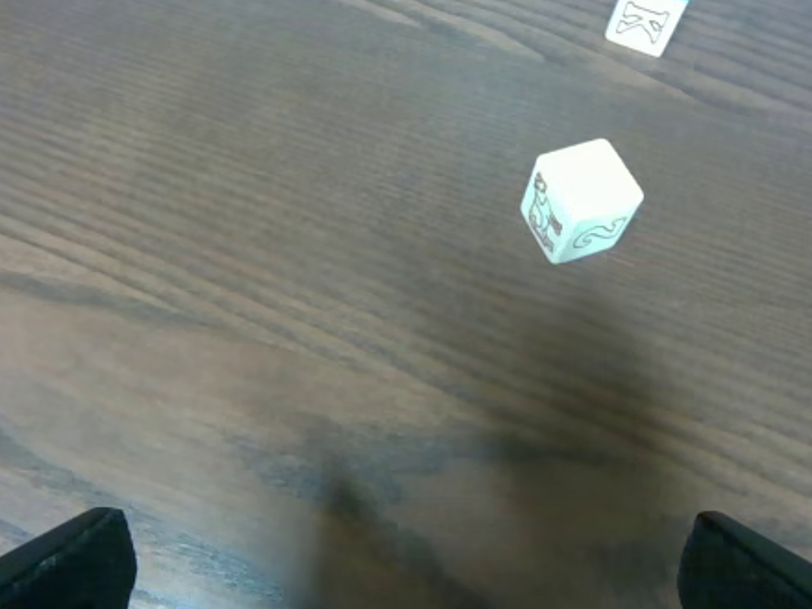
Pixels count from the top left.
Planning a pinch grasp on the white block at (585,197): how wide is it?
4 centimetres
The white block at (585,197) is how far from the camera?
a) 30 centimetres
b) 21 centimetres
b) 21 centimetres
